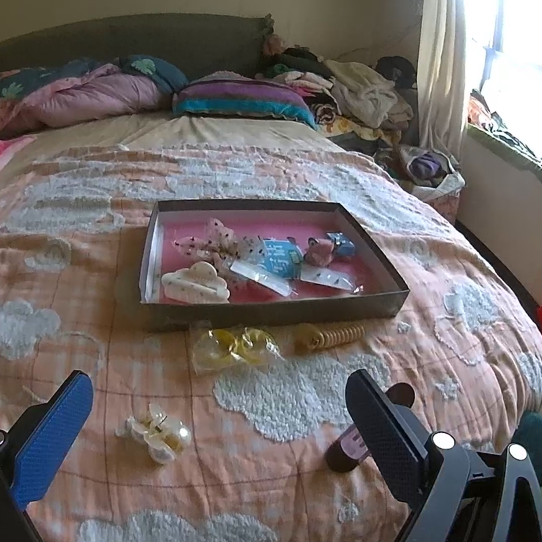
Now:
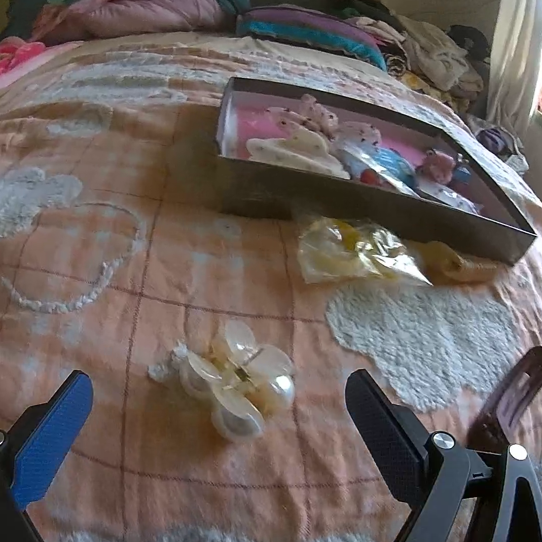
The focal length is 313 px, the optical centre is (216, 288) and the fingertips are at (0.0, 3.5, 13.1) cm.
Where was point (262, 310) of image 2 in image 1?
[174, 393]
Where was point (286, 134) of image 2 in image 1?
[190, 263]
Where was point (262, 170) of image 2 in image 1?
[167, 308]
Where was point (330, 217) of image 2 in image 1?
[214, 329]
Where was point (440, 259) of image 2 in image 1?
[304, 337]
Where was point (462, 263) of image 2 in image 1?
[323, 336]
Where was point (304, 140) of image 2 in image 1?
[201, 270]
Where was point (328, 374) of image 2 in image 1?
[214, 425]
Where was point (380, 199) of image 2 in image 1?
[247, 310]
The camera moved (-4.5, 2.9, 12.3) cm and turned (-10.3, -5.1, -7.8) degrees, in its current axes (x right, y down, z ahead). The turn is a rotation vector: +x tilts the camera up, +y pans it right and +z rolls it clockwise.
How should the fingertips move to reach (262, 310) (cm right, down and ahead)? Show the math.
Same point in image 1: (174, 393)
Lens distortion: too large to triangulate
Estimated depth ~ 15.4 cm
Right of the camera = (x - centre x) * depth / focal length = (262 - 216) * 15.4 / 313 = 2.3 cm
Down from the camera = (y - centre y) * depth / focal length = (310 - 288) * 15.4 / 313 = 1.1 cm
Offset = (right, down, depth) - fingertips = (2.3, 1.1, 15.4) - (0.0, 3.5, 13.1) = (2.3, -2.4, 2.3) cm
Would closing now pinch that exact spot? no
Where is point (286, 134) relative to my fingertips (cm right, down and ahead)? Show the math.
Same point in image 1: (190, 263)
Lens distortion: too large to triangulate
Estimated depth ~ 23.1 cm
Right of the camera ~ 5.7 cm
Down from the camera ~ -12.7 cm
Offset = (right, down, depth) - fingertips = (5.7, -12.7, 23.1) - (0.0, 3.5, 13.1) = (5.7, -16.2, 10.0) cm
Would closing now pinch that exact spot? no
